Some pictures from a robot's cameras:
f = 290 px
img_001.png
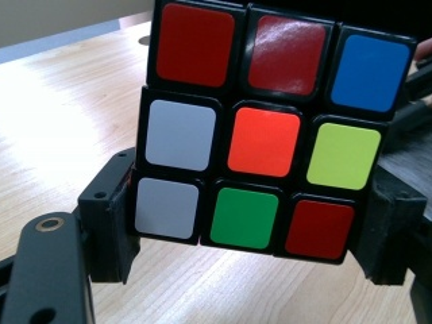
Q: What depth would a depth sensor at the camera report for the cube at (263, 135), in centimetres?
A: about 7.8 centimetres
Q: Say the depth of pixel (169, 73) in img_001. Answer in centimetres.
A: about 7.4 centimetres
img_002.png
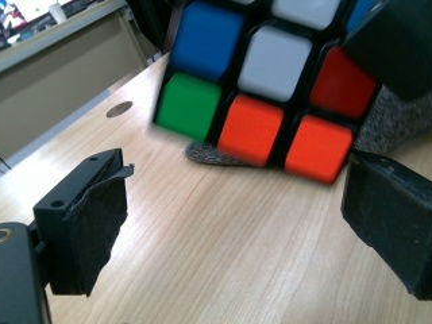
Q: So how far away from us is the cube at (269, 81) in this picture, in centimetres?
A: about 9.7 centimetres
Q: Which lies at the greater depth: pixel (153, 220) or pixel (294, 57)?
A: pixel (153, 220)
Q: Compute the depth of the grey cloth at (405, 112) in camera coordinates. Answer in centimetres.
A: about 22.9 centimetres
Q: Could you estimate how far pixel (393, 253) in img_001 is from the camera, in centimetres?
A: about 7.6 centimetres
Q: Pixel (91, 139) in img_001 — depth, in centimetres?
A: about 26.5 centimetres
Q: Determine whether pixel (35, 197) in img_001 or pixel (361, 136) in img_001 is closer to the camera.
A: pixel (361, 136) in img_001
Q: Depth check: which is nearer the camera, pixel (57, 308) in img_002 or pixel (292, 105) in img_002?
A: pixel (292, 105) in img_002
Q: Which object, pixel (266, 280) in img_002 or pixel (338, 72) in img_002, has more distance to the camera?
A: pixel (266, 280) in img_002
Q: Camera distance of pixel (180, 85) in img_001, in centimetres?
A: about 7.5 centimetres
